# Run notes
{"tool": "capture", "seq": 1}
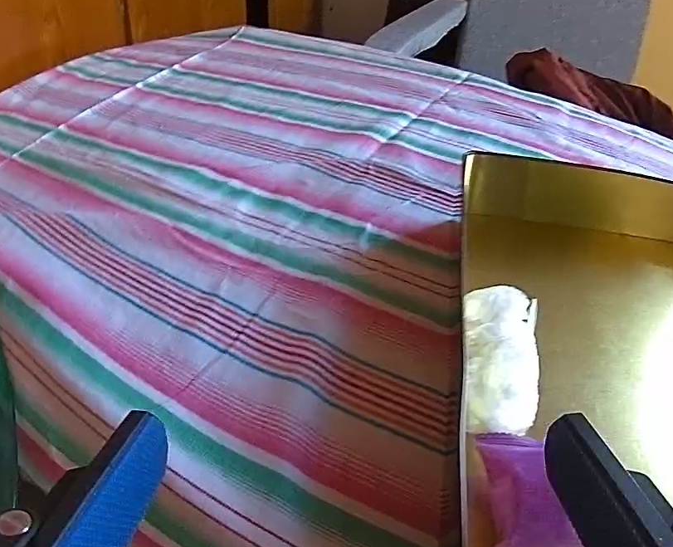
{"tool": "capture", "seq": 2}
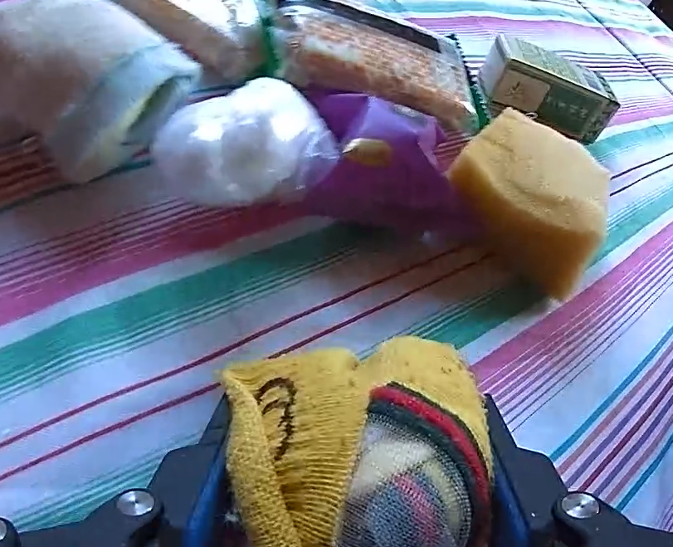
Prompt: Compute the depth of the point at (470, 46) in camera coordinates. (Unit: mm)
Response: 274 millimetres

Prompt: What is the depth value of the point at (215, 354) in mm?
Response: 134 millimetres

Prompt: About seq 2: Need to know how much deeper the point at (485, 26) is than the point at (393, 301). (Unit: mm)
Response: 136 millimetres

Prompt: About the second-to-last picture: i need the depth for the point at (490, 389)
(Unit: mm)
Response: 208 millimetres

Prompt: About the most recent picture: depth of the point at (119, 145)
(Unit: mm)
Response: 142 millimetres

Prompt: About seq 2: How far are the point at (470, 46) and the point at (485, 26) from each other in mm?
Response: 39 millimetres

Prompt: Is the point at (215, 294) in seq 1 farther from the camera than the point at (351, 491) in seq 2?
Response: yes

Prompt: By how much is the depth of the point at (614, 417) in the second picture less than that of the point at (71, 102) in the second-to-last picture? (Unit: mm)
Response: 365 millimetres

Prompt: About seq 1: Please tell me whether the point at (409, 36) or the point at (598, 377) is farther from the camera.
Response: the point at (409, 36)

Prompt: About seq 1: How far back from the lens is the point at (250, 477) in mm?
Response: 209 millimetres

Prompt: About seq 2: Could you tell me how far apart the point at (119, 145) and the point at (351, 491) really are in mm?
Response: 118 millimetres

